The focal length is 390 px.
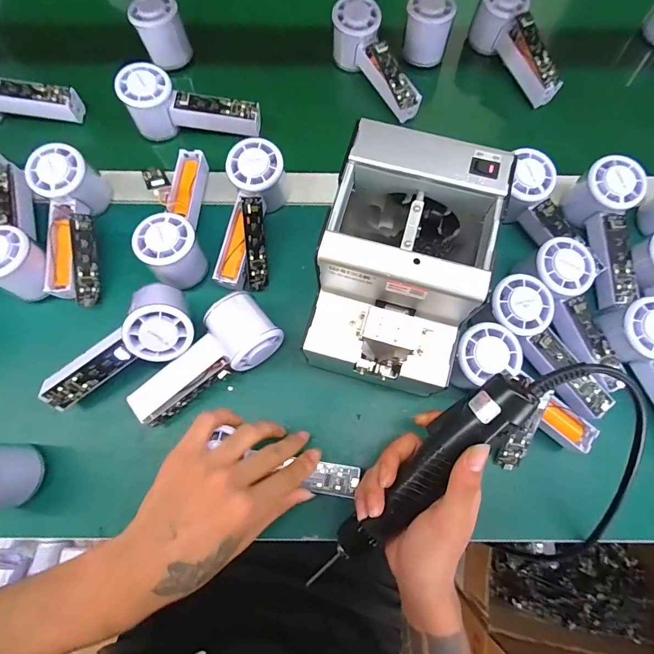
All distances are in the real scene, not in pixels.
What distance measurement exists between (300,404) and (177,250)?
0.189 meters

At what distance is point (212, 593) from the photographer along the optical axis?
18.43 inches

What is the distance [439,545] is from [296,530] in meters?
0.140

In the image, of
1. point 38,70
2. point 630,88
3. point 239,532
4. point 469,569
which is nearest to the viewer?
point 239,532

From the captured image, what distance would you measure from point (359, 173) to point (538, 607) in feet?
3.295

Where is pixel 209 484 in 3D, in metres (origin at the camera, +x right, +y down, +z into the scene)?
(-0.080, 0.108, 0.273)

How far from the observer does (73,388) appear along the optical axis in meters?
0.373

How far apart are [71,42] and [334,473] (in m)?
0.840

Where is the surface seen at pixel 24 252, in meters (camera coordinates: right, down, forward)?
(-0.286, -0.071, 0.384)

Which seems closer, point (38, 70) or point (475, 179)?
point (475, 179)

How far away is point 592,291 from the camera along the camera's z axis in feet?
1.353

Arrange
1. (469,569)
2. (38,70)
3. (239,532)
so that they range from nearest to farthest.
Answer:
(239,532)
(38,70)
(469,569)

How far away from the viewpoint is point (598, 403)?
351 mm

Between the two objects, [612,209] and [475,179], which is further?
[612,209]

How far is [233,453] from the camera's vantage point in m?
0.307

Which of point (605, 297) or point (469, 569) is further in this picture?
point (469, 569)

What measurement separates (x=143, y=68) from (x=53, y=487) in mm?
447

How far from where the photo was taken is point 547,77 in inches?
18.30

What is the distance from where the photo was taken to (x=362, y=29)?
46.6cm

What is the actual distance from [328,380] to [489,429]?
0.547 feet

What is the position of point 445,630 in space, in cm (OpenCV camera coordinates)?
(8.9, 22.8, 29.1)

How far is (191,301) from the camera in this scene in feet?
1.344

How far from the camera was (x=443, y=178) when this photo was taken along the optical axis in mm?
290
